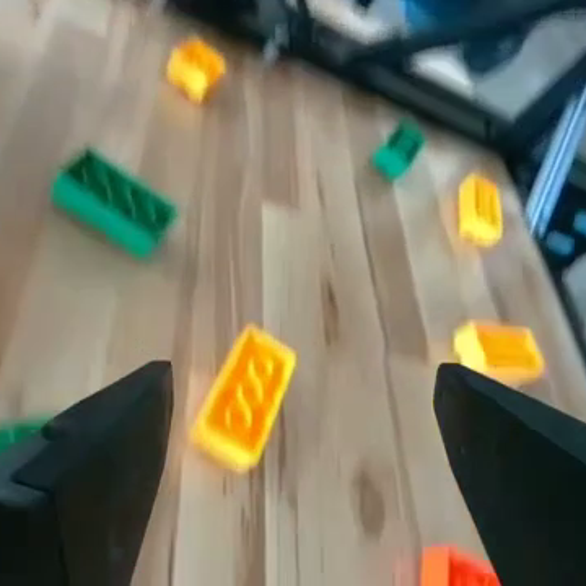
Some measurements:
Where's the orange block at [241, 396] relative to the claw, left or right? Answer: left
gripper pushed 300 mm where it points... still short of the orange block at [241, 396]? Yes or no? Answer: no
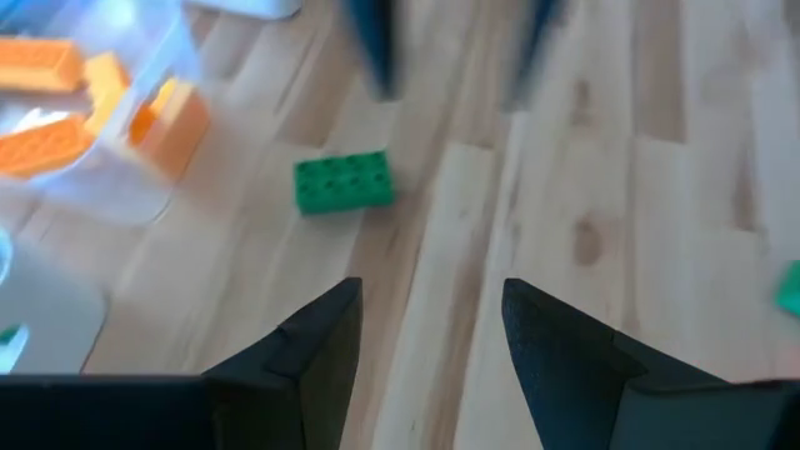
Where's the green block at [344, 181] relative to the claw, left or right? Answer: left
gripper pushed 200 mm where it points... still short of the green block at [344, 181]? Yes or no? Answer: no
